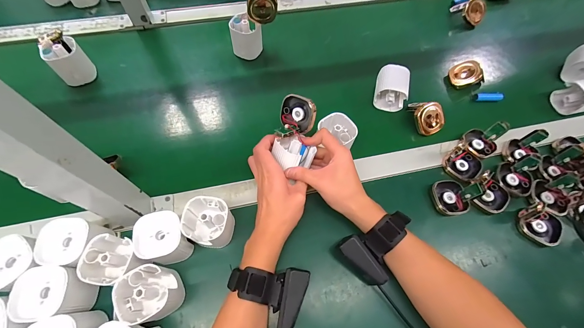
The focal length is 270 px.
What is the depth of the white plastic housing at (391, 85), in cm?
49.6
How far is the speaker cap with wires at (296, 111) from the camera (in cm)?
38.8
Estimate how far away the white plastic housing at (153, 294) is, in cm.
31.9
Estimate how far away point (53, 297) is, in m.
0.28
